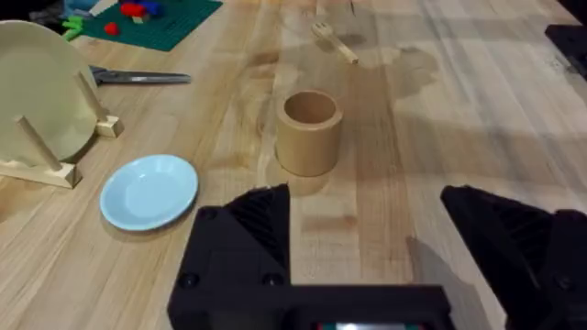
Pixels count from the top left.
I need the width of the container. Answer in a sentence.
The container measures 7.8cm across.
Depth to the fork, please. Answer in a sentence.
The distance from the camera to the fork is 45.9cm.
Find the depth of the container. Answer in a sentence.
The depth at the container is 28.7cm.
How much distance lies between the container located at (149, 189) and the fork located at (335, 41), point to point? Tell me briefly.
Straight-line distance, the container to the fork: 31.6cm.
